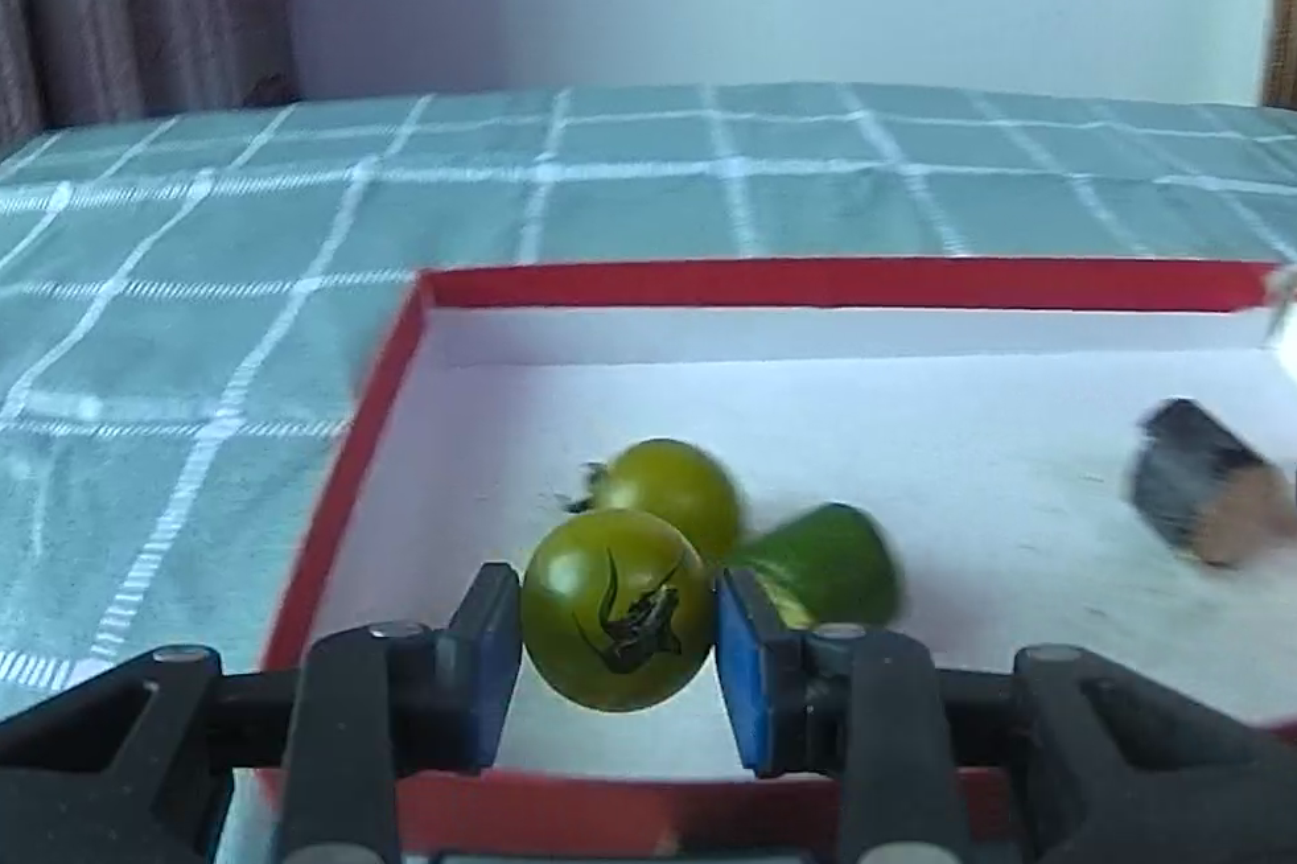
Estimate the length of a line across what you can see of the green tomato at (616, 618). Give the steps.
True size ~ 3.2 cm
Edges: (616, 509), (616, 711)
Size in the image = 711 - 509 = 202 px
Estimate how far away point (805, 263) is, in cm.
31.4
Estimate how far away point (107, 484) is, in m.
0.27
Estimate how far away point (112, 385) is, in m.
0.32
